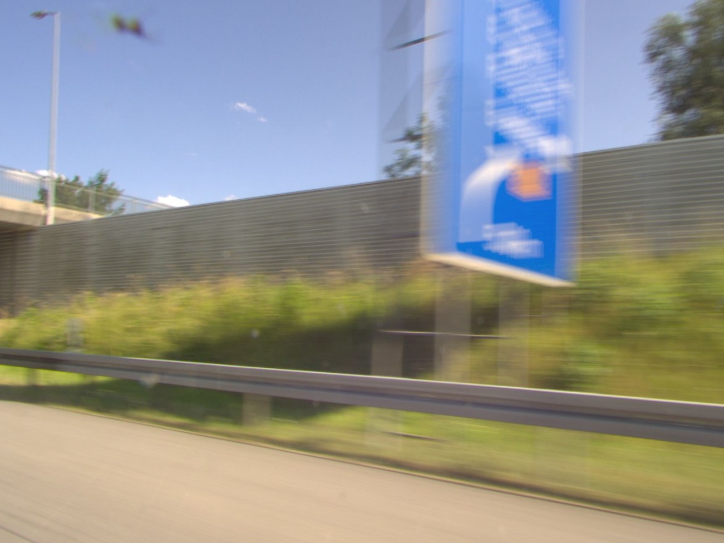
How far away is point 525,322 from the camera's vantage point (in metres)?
10.0

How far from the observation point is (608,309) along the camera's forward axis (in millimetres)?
9240

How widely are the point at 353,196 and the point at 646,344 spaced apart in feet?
29.7

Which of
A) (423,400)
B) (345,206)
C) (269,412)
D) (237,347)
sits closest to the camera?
(423,400)

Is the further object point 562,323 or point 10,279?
point 10,279

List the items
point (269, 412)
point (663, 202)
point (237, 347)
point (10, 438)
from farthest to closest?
point (237, 347) → point (663, 202) → point (269, 412) → point (10, 438)

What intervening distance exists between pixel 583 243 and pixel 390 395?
7.57 metres

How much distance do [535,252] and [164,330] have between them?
10188mm

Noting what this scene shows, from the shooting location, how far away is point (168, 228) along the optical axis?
780 inches

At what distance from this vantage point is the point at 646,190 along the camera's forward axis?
10.7 m

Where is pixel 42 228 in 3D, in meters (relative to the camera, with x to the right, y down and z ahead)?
(-13.27, -1.67, 24.75)

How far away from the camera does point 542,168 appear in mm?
9128

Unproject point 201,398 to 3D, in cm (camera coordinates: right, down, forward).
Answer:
(-305, 237, 1086)

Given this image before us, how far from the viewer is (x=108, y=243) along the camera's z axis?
21818 mm

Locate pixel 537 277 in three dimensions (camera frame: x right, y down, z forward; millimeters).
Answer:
(2902, 94, 8739)

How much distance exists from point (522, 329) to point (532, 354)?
95 cm

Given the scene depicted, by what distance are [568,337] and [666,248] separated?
11.1 feet

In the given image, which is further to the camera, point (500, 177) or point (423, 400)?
point (500, 177)

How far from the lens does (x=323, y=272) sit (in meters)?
15.5

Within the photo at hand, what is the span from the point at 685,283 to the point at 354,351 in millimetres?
6239

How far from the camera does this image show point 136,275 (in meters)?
20.6

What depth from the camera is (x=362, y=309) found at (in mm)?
11980

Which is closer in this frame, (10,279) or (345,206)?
(345,206)
